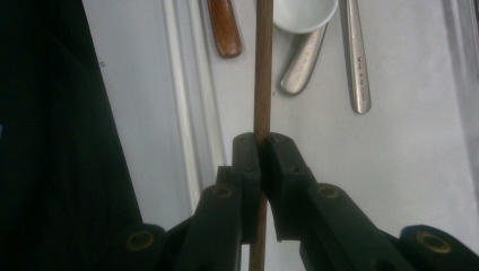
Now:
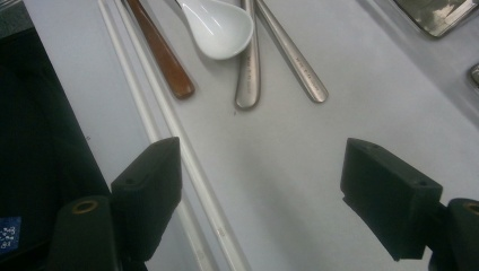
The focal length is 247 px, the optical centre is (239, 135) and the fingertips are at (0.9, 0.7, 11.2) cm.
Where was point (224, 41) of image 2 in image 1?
[295, 9]
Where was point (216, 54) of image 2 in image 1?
[281, 21]
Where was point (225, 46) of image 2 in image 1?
[293, 16]
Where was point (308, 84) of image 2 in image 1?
[357, 90]
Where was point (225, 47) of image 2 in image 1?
[293, 17]
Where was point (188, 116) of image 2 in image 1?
[224, 79]
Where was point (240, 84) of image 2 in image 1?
[291, 63]
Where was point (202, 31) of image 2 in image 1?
out of view
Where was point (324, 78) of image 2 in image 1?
[374, 89]
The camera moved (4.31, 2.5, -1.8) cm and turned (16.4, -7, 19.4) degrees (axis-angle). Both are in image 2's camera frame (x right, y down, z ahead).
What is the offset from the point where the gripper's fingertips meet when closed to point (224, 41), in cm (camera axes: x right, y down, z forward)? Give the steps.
Match in image 1: (295, 9)
Lens distortion: small
Corrected for the turn = (295, 9) rotated by (-16.4, 7, -19.4) degrees = (289, 71)
Disparity in x = 289 - 224 = 65 px
Pixels from centre = 289 - 239 = 50 px
Depth = (focal length * move right - pixels from centre * move ahead) / disparity = (247 * 4.31 - 50 * (-1.8)) / 65 = (1064.57 - (-90)) / 65 = 1154.57 / 65 = 17.8 cm
Right of the camera = (x - centre x) * depth / focal length = (224 - 239) * 17.8 / 247 = -1.1 cm
Down from the camera = (y - centre y) * depth / focal length = (41 - 135) * 17.8 / 247 = -6.8 cm
From the fingertips = (right, down, depth) - fingertips = (-1.1, -6.8, 17.8) - (0.9, 0.7, 11.2) = (-2.0, -7.5, 6.6) cm
Would closing now pinch that exact spot? no
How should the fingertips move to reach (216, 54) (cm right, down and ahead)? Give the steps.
Match in image 1: (281, 21)
Lens distortion: small
Corrected for the turn = (281, 21) rotated by (-16.4, 7, -19.4) degrees = (281, 85)
Disparity in x = 281 - 216 = 65 px
Pixels from centre = 281 - 239 = 42 px
Depth = (focal length * move right - pixels from centre * move ahead) / disparity = (247 * 4.31 - 42 * (-1.8)) / 65 = (1064.57 - (-75.6)) / 65 = 1140.17 / 65 = 17.5 cm
Right of the camera = (x - centre x) * depth / focal length = (216 - 239) * 17.5 / 247 = -1.6 cm
Down from the camera = (y - centre y) * depth / focal length = (54 - 135) * 17.5 / 247 = -5.7 cm
From the fingertips = (right, down, depth) - fingertips = (-1.6, -5.7, 17.5) - (0.9, 0.7, 11.2) = (-2.5, -6.4, 6.3) cm
Would closing now pinch that exact spot? no
